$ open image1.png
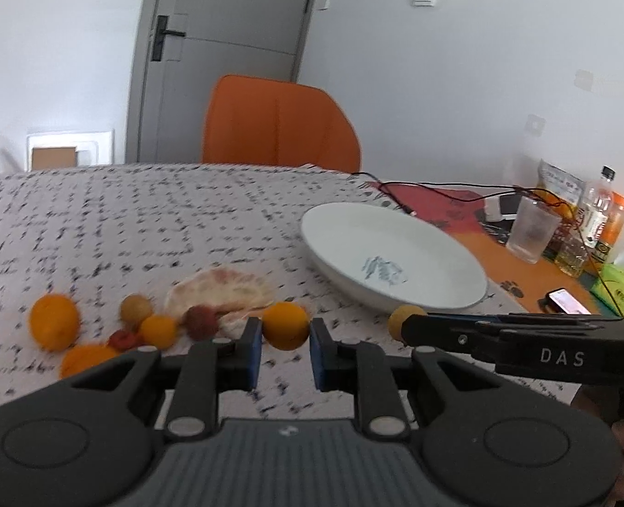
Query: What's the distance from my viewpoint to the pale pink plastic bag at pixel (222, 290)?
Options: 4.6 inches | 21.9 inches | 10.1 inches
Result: 10.1 inches
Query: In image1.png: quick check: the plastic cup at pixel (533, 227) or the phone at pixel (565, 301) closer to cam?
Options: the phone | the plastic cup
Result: the phone
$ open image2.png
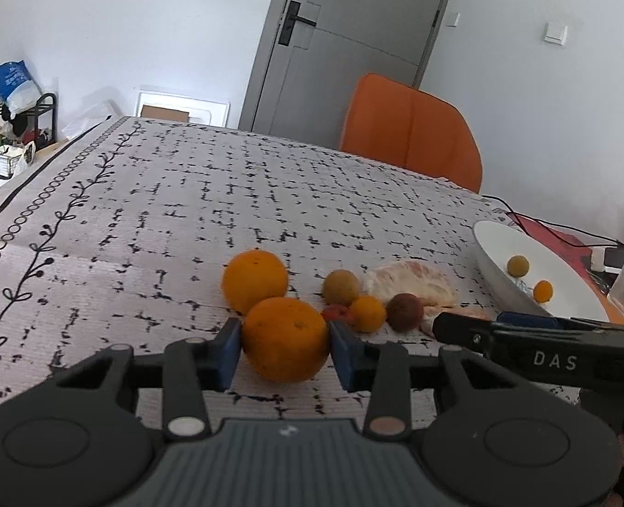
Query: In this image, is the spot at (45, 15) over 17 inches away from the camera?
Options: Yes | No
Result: Yes
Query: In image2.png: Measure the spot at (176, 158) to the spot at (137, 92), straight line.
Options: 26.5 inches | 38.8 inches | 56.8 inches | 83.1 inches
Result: 56.8 inches
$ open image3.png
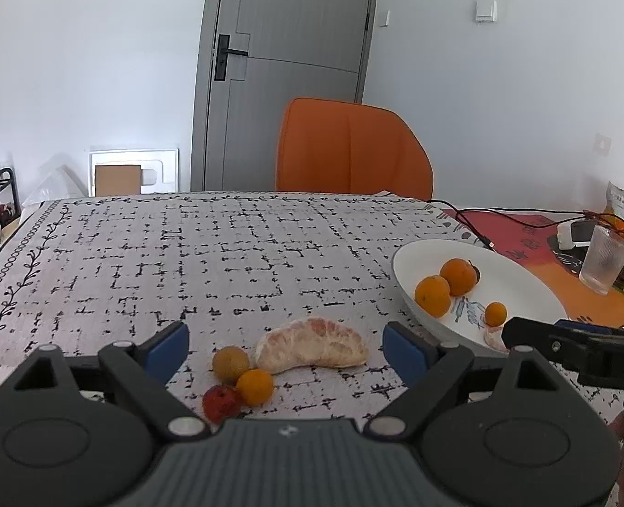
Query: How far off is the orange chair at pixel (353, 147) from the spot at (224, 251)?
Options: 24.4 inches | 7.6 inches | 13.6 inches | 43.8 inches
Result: 24.4 inches
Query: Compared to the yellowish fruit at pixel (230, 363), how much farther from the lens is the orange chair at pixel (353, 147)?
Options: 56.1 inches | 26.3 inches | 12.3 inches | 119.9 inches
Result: 26.3 inches
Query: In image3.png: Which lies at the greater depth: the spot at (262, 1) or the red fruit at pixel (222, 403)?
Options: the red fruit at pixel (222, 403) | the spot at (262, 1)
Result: the spot at (262, 1)
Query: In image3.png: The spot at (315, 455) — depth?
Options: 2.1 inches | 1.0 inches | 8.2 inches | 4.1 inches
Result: 2.1 inches
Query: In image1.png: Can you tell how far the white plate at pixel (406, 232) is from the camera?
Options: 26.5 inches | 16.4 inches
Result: 16.4 inches
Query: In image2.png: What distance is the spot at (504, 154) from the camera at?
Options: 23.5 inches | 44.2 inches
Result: 44.2 inches
